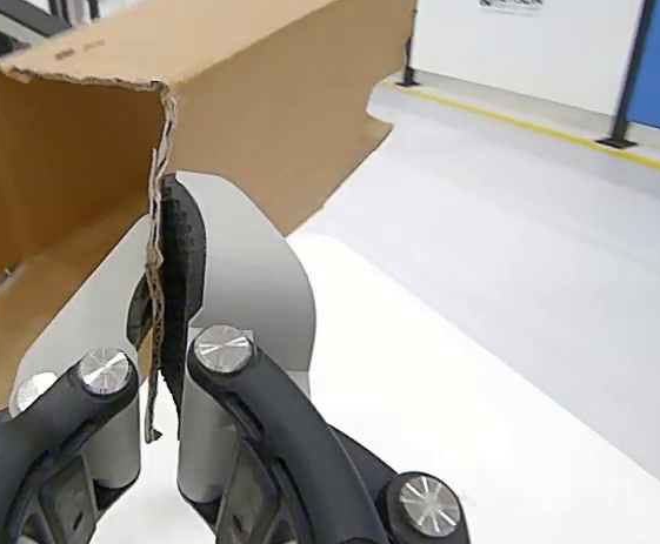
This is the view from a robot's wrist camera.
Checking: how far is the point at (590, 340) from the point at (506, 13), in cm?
215.2cm
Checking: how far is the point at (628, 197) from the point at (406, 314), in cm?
228.7cm
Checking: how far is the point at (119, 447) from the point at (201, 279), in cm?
3.0cm
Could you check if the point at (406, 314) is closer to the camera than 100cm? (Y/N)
Y
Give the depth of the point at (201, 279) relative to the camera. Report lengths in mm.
96mm
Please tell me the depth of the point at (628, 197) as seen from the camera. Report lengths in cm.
257.6cm
